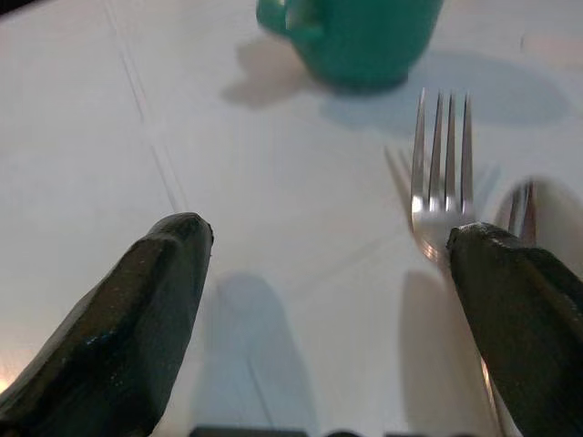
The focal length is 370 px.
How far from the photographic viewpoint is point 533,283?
6.9cm

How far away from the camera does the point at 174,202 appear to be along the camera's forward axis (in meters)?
0.137

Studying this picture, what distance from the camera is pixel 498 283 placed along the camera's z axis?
0.079 meters

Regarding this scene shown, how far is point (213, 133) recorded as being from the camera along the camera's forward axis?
0.167m

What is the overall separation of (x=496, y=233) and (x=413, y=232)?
0.139 feet

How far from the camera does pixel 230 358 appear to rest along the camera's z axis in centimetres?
10.0

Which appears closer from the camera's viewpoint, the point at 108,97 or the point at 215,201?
the point at 215,201

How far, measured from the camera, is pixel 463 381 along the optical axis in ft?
0.308

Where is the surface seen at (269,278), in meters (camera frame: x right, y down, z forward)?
(-0.007, 0.021, 0.117)

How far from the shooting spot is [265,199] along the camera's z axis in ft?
0.459

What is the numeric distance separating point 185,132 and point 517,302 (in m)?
0.143

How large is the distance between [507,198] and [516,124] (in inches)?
2.48

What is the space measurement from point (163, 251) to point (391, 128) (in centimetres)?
13.2

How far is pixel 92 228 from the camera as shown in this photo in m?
0.127

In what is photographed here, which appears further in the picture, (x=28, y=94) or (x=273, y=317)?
(x=28, y=94)

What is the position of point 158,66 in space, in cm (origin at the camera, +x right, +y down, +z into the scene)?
(-7.5, -8.2, 20.7)

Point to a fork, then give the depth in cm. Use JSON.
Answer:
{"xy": [441, 222], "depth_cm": 13.3}

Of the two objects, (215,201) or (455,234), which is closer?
(455,234)
